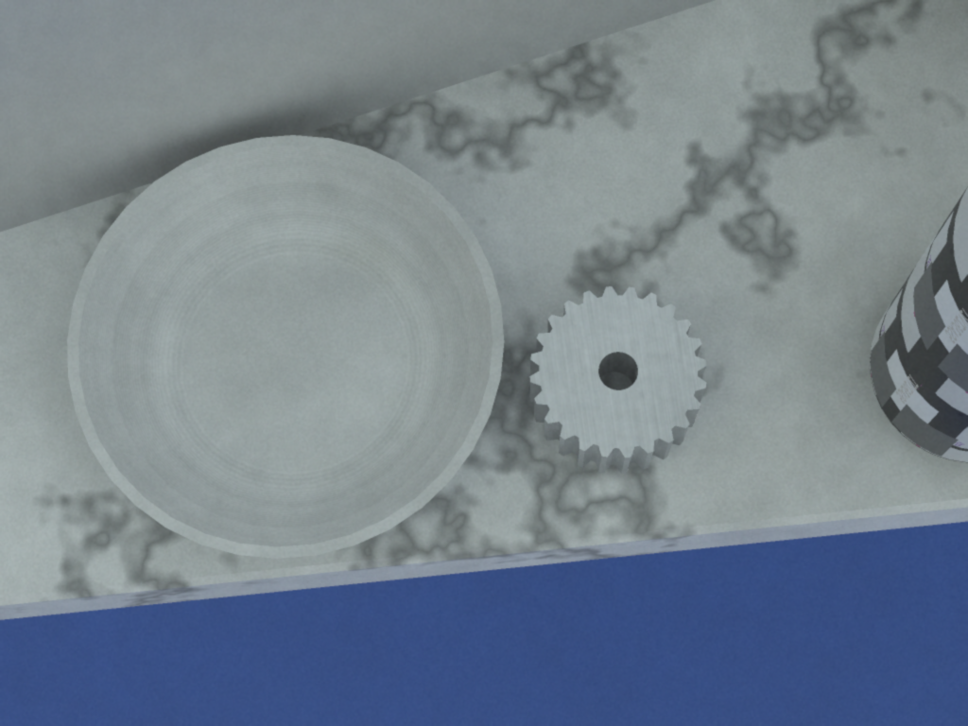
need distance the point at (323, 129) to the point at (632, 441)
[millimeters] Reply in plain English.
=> Around 131 millimetres.
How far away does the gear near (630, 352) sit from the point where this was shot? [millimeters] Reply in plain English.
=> Estimated at 503 millimetres.
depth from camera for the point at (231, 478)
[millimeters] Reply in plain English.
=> Looks like 513 millimetres.
